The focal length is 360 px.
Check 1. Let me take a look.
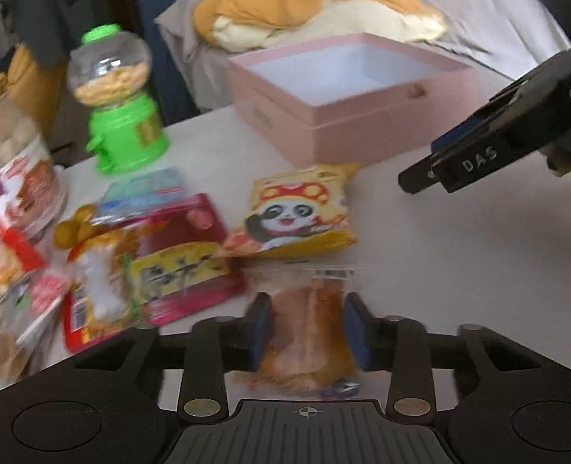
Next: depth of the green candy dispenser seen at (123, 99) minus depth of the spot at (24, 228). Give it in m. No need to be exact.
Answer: 0.06
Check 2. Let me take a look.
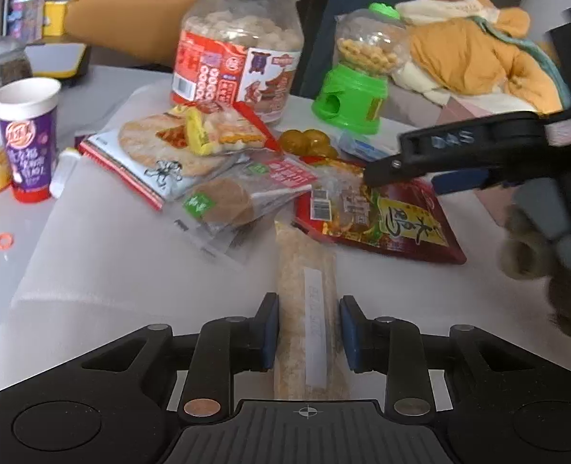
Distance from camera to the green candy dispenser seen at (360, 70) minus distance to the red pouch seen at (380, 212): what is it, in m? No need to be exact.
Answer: 0.12
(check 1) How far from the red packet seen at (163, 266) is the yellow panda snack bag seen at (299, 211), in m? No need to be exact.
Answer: 0.09
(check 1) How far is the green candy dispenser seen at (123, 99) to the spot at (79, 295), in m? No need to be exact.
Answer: 0.20
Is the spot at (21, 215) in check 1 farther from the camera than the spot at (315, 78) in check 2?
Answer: no
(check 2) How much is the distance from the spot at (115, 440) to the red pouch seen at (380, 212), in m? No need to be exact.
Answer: 0.22
